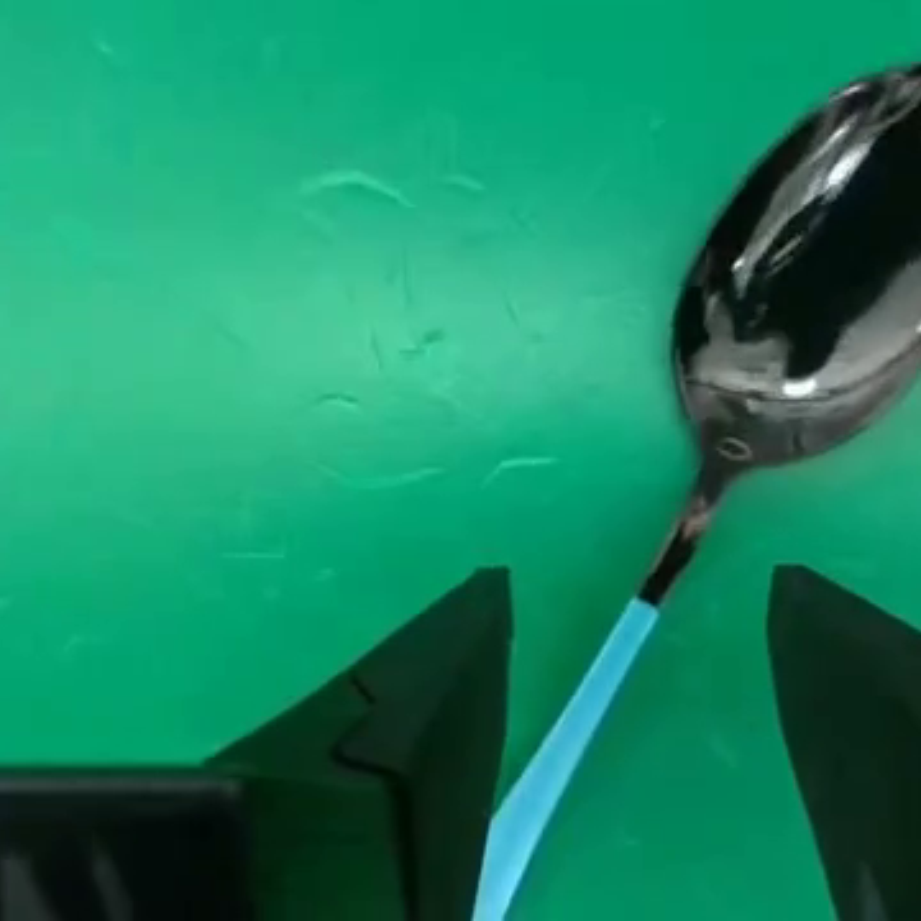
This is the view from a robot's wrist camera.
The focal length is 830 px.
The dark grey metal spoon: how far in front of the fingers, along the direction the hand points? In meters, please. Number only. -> 0.043
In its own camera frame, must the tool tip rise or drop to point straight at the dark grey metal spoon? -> up
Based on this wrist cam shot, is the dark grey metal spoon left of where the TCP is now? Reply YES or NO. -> NO
